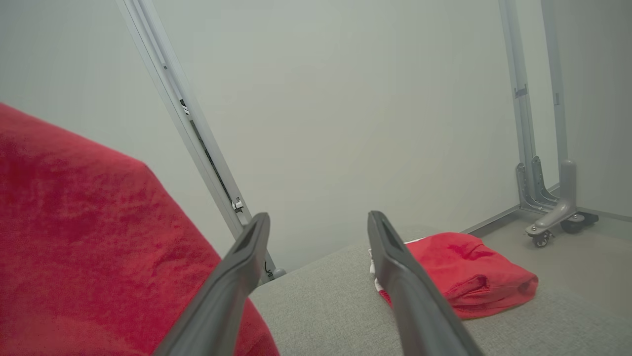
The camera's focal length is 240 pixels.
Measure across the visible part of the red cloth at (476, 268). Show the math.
True span ~ 12.4 cm
Opposite edges: (449, 232), (507, 308)
Apparent span = sqrt((507 - 449)**2 + (308 - 232)**2) = 96 px
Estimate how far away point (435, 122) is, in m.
0.76
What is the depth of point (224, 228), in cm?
70.4
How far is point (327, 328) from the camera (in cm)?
29.5
